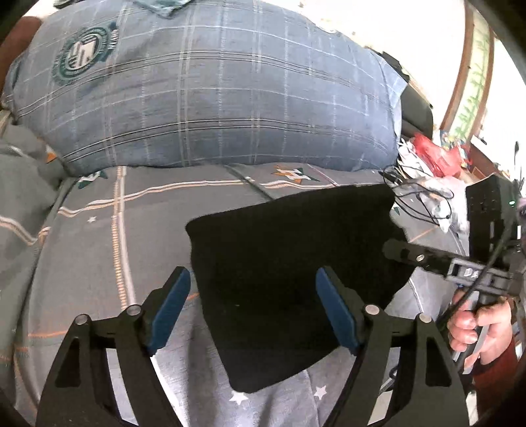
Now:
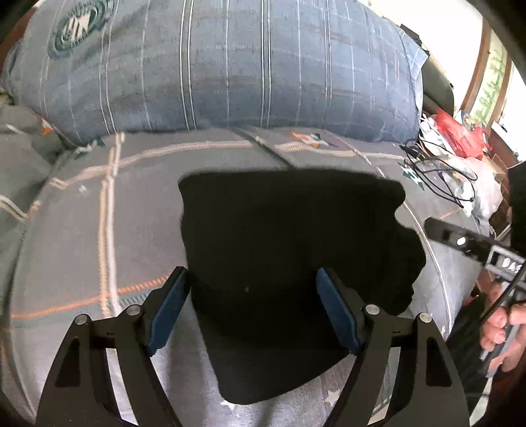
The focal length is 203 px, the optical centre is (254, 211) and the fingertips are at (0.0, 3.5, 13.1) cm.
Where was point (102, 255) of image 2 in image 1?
[120, 281]
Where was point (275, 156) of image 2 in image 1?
[262, 193]
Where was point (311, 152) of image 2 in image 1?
[294, 188]
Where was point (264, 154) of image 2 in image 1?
[253, 191]
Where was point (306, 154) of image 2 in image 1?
[289, 190]
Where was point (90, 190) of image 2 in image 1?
[100, 220]
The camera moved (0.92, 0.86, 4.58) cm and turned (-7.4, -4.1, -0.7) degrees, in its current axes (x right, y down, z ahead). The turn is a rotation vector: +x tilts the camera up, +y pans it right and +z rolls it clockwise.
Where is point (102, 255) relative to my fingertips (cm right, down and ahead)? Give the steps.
Match in image 1: (120, 281)
Lens distortion: too large to triangulate
Depth ≈ 14.3 cm
Right of the camera ≈ -13.8 cm
Down from the camera ≈ 3.9 cm
Offset = (right, down, depth) − fingertips = (-13.8, 3.9, 14.3) − (0.0, 3.5, 13.1) = (-13.8, 0.4, 1.2) cm
Is that point where the fingertips would close? no
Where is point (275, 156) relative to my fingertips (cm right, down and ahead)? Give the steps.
Match in image 1: (262, 193)
Lens distortion: too large to triangulate
Depth ≈ 30.5 cm
Right of the camera ≈ 3.4 cm
Down from the camera ≈ -8.7 cm
Offset = (right, down, depth) − fingertips = (3.4, -8.7, 30.5) − (0.0, 3.5, 13.1) = (3.4, -12.2, 17.4) cm
Is that point where the fingertips would close? no
